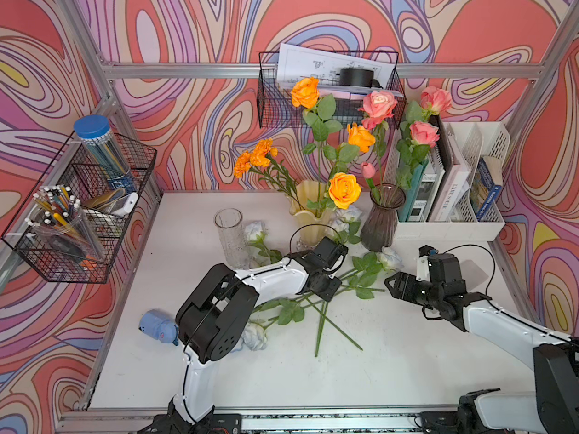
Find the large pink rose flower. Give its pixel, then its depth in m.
(378, 106), 0.759 m
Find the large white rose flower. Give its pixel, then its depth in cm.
(364, 267), 100.3 cm
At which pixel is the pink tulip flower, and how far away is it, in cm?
(369, 170), 85.2 cm
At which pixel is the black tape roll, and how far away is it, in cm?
(348, 76), 83.5 cm
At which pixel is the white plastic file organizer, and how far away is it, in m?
(459, 197), 0.974 m
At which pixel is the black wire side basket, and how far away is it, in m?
(71, 230), 0.627 m
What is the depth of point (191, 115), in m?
1.035
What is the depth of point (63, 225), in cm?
61.1
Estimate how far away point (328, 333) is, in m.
0.897
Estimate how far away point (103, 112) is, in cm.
89.5
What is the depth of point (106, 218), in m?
0.723
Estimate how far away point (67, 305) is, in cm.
80.6
